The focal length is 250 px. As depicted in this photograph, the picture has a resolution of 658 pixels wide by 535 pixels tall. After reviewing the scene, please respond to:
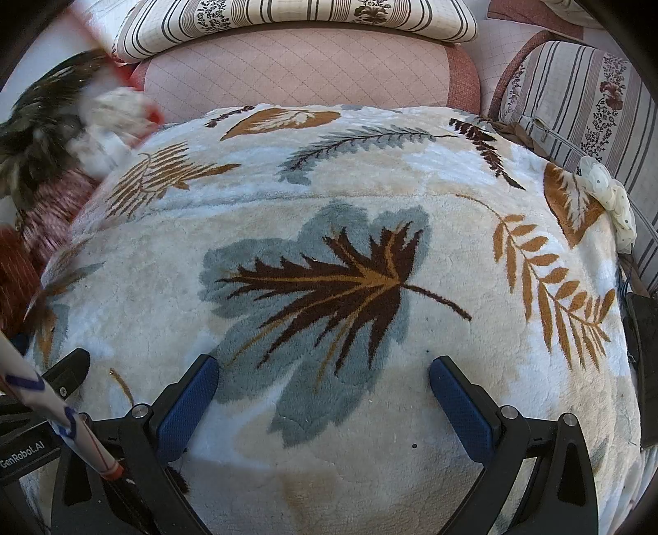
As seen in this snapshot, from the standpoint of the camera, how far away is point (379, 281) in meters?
0.134

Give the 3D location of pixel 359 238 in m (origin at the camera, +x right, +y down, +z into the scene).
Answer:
(0.021, -0.028, 0.153)

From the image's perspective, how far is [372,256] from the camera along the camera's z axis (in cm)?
14.4

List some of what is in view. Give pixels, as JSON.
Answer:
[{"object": "cream scrunchie", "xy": [612, 202]}]

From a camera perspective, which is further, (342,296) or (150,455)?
(342,296)

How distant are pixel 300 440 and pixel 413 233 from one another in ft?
0.443

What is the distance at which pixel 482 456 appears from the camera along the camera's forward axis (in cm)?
5.4

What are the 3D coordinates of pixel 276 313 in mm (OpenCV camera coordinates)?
(-23, 14, 121)

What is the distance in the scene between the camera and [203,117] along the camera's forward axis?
335 mm

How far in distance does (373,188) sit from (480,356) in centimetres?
14.1

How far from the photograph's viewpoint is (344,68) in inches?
13.08

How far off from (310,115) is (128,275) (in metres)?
0.301

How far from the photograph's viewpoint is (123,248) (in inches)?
5.75

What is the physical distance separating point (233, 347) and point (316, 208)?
0.108m

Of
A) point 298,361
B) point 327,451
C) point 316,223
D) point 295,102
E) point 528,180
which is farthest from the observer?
point 295,102

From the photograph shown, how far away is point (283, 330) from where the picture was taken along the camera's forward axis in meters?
0.116

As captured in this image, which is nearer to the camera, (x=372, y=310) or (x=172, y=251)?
(x=372, y=310)

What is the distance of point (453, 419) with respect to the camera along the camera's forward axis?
78 mm
